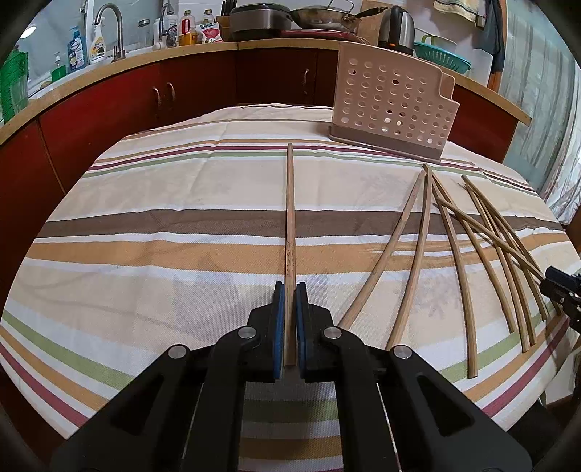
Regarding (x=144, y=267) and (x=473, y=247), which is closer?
(x=144, y=267)

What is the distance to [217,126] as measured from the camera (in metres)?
0.328

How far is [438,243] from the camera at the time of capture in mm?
168

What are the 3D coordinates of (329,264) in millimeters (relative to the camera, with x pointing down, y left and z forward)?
(20, -26, 150)

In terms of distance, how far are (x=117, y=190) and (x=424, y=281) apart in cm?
32.2

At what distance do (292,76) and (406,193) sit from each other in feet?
2.427

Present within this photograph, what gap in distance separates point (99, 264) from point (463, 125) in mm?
900

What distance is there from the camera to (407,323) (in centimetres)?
11.9

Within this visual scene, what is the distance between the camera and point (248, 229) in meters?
0.168

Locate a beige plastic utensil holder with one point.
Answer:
(392, 105)

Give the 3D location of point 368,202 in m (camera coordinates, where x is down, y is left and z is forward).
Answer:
(-0.030, -0.072, 0.199)

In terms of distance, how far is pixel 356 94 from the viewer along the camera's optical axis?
0.242 meters

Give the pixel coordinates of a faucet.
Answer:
[120,35]

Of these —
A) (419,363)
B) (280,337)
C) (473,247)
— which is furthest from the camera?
(473,247)

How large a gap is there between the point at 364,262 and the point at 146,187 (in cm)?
22.8

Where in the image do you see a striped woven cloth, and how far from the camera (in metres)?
(181,203), 0.188 metres

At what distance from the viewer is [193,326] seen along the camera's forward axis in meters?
0.114

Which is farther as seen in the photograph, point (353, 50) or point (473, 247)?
point (353, 50)

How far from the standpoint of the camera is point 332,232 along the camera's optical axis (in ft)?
0.559

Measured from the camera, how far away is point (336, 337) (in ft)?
0.235
